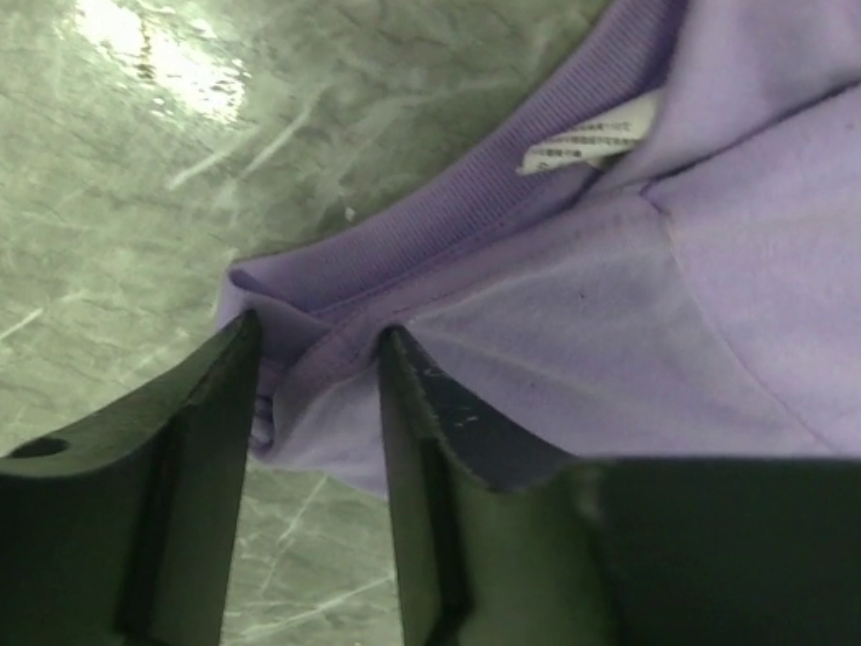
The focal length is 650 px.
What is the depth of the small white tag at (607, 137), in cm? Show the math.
Physical size ≈ 2.4 cm
Edge pixels: (530, 173), (654, 117)
Apparent size = √((654 − 530)² + (173 − 117)²) = 136 px
Distance = focal length × physical size ÷ apparent size = 650 × 2.4 ÷ 136 = 11.5 cm
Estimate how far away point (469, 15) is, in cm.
12.2
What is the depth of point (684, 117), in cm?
11.4
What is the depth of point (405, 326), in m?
0.143
